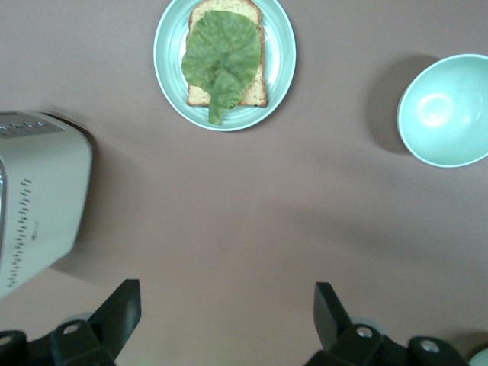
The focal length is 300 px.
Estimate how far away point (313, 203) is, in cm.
47.0
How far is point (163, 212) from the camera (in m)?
0.509
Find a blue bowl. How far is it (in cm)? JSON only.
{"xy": [443, 108], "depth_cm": 40.2}
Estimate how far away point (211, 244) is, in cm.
51.3
